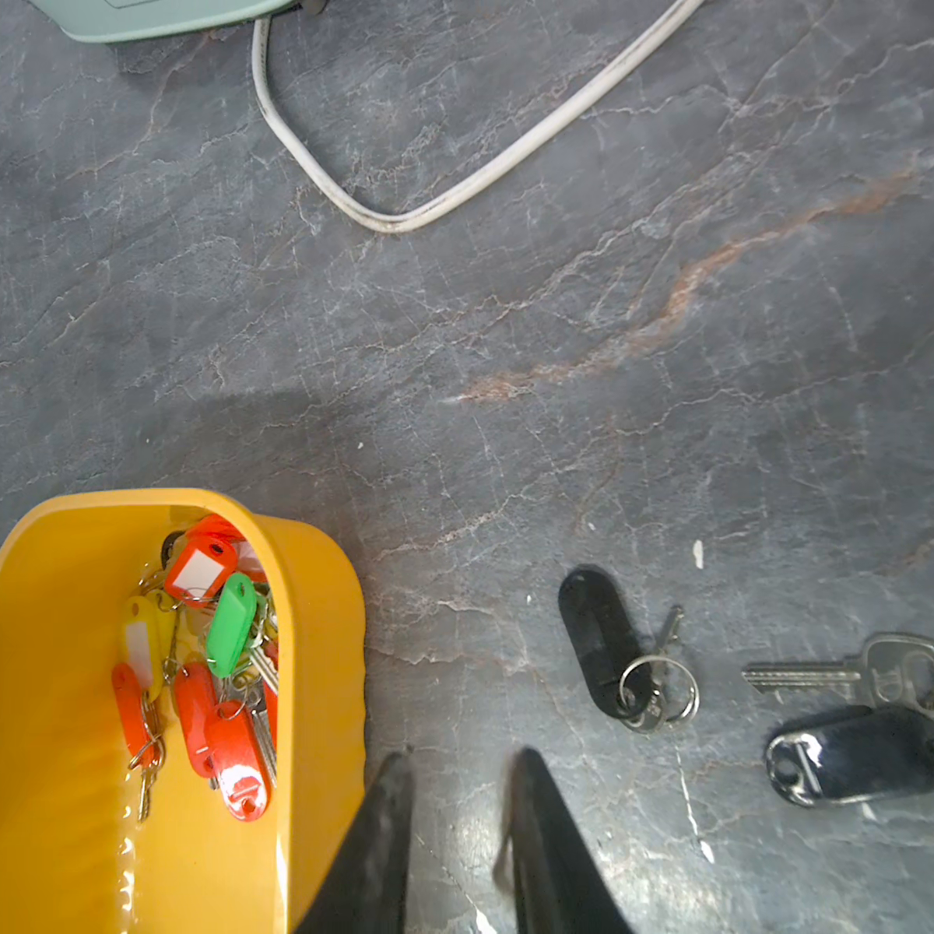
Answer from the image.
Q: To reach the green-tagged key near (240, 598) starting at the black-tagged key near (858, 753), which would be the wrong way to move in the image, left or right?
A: Right.
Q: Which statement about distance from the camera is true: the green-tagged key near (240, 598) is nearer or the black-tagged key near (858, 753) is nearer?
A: The black-tagged key is nearer.
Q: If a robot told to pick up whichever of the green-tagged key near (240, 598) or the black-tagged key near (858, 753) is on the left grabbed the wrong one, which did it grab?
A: The black-tagged key.
